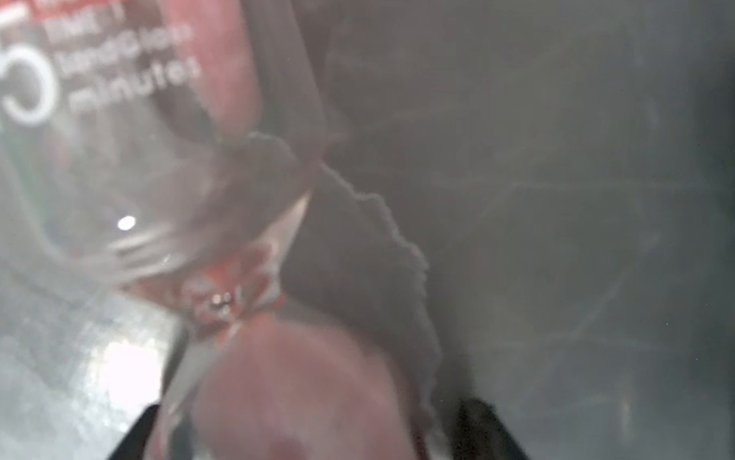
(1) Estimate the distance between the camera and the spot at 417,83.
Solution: roughly 8.7 centimeters
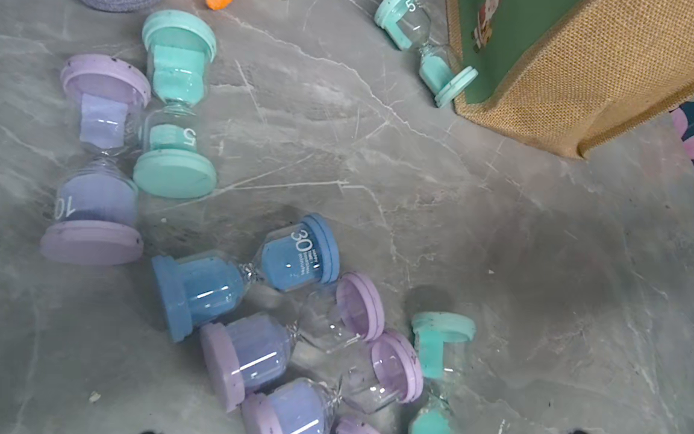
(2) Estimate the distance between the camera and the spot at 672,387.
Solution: roughly 39.1 centimeters
